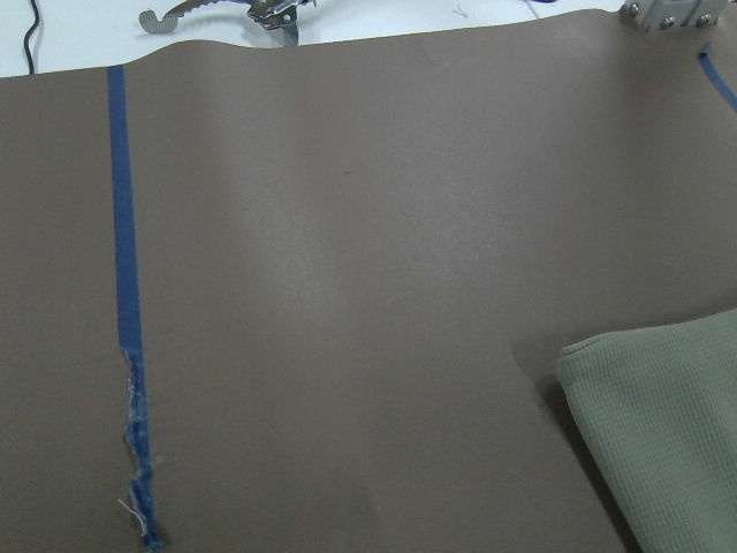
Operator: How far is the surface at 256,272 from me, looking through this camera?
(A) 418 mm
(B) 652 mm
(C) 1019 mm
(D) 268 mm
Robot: D
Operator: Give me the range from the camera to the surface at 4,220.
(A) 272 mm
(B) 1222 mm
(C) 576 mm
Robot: A
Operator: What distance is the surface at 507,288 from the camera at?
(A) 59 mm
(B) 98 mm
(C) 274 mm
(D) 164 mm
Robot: C
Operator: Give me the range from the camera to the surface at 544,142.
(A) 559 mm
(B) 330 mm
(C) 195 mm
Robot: B
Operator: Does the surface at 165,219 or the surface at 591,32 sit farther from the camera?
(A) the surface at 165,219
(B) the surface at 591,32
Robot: B
